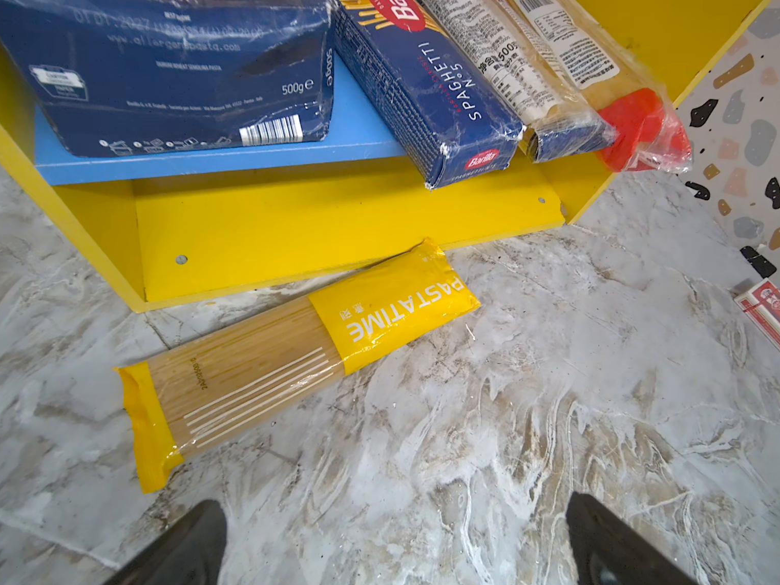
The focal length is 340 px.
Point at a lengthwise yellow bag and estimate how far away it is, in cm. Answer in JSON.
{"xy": [211, 387], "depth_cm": 25.9}
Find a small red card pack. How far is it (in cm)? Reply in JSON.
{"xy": [764, 304], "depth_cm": 45.2}
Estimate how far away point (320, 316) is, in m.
0.299
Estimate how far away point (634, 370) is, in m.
0.382
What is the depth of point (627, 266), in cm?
45.3
